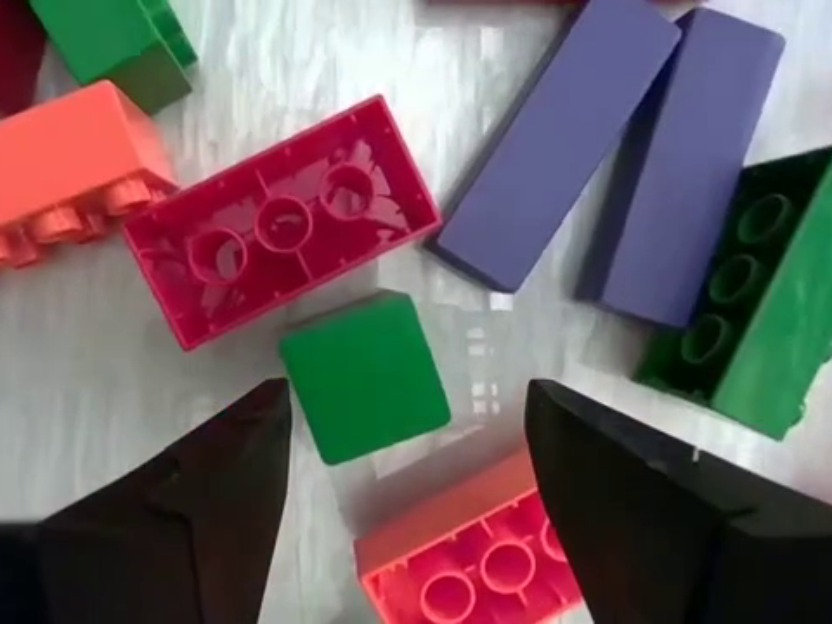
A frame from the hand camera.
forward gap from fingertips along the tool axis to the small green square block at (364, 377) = 11 mm
